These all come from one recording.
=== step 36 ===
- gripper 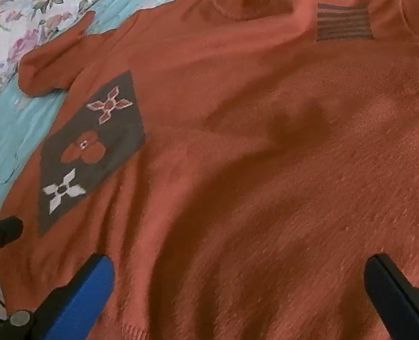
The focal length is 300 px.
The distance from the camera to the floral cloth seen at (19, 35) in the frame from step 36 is 0.586 metres.
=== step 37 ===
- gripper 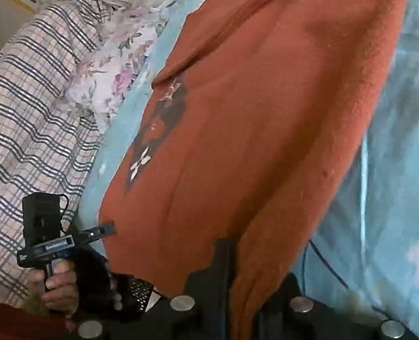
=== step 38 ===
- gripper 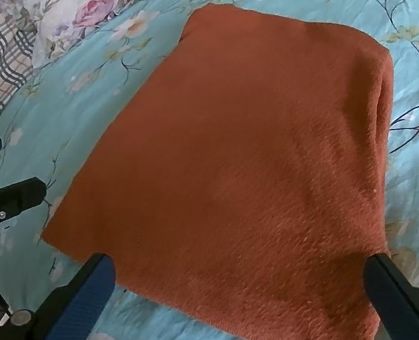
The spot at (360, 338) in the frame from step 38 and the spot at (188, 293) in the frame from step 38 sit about 0.094 metres from each other.
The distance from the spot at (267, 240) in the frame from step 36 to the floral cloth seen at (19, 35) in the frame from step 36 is 0.762 metres.
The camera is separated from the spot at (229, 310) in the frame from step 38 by 0.142 metres.
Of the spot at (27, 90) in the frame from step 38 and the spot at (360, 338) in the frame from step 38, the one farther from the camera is the spot at (27, 90) in the frame from step 38.
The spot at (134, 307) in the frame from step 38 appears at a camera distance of 0.183 metres.
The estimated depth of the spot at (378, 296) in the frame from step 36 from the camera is 0.085 metres.
